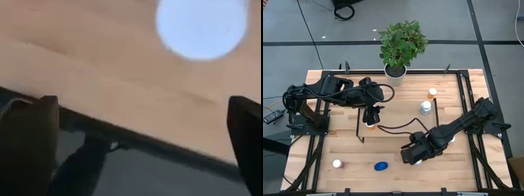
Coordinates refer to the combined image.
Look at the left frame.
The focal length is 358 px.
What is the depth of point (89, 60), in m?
0.31
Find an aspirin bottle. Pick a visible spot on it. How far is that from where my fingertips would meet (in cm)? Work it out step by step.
Where the fingertips would meet: at (146, 109), depth ≈ 10.9 cm
Aspirin bottle: at (203, 17), depth ≈ 17.2 cm
Forward = object depth − fingertip depth = 17.2 − 10.9 = 6.3 cm
Right of the fingertips ≈ 3.3 cm
Down from the fingertips ≈ -3.4 cm
Total distance = √(forward² + right² + down²) = √(6.3² + 3.3² + (-3.4)²) = 7.9 cm
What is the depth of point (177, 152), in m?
0.33
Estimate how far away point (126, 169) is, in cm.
143.8
